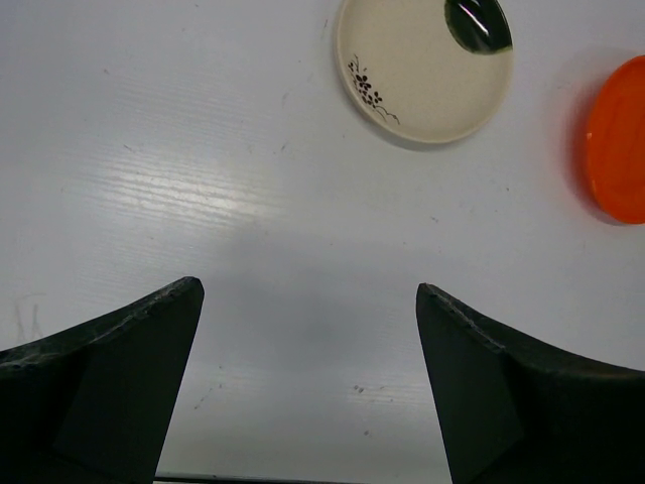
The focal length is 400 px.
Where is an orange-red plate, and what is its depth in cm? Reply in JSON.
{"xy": [619, 141], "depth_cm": 37.3}
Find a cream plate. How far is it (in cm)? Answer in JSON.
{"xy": [417, 82], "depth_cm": 32.8}
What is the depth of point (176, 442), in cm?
30.6
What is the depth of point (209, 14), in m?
0.298
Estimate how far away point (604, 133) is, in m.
0.368
